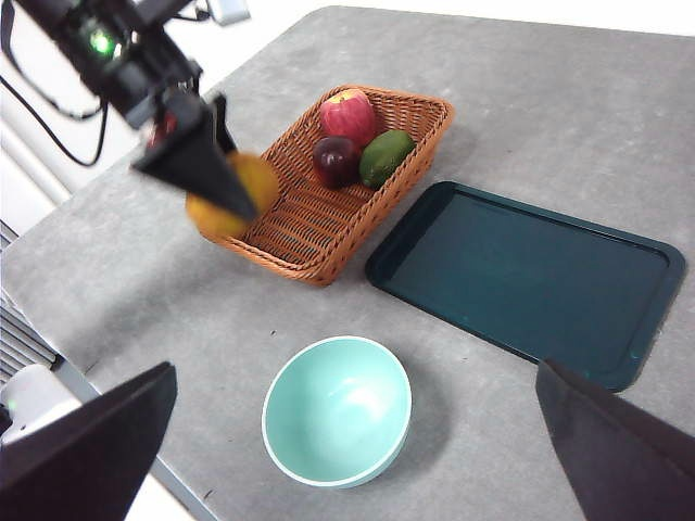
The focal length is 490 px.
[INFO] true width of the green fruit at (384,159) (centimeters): 4.6
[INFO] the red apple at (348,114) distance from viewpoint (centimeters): 59.6
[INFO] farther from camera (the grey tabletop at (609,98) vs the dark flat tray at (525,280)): grey tabletop
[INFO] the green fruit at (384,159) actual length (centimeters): 7.6
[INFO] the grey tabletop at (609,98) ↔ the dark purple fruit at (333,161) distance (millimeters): 351
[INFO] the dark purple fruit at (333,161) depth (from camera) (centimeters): 56.7
